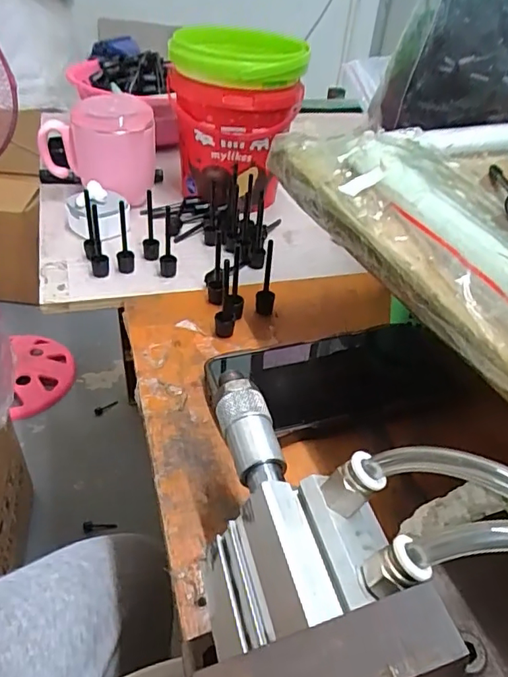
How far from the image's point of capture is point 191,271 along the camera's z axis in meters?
0.466

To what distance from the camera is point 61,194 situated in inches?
22.43

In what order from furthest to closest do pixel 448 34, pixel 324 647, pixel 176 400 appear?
pixel 448 34, pixel 176 400, pixel 324 647

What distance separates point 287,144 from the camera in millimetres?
342

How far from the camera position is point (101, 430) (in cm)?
121.8

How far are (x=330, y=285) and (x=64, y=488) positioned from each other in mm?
905

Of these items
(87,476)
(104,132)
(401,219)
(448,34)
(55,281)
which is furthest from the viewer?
(87,476)

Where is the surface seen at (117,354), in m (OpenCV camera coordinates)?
(-0.385, 0.045, 1.460)

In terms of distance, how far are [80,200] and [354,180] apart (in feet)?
0.945

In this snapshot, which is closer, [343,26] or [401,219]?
[401,219]

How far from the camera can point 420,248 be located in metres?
0.238

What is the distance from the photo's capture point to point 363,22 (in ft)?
5.516

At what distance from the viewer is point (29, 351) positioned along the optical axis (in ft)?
4.449

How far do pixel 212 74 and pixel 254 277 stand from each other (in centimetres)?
19.1

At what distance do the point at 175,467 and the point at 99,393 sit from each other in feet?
3.537

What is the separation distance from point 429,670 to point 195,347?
27.9 centimetres

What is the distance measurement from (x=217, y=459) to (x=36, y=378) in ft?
3.625

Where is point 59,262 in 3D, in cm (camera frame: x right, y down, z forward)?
(-17.1, -6.7, 45.5)

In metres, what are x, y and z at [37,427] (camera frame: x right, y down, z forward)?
(-0.510, 0.210, 1.221)

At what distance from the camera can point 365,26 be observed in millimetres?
1703

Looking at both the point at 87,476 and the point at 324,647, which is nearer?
the point at 324,647

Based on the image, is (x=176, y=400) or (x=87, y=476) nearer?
(x=176, y=400)

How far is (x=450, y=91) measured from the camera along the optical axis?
41.1 centimetres
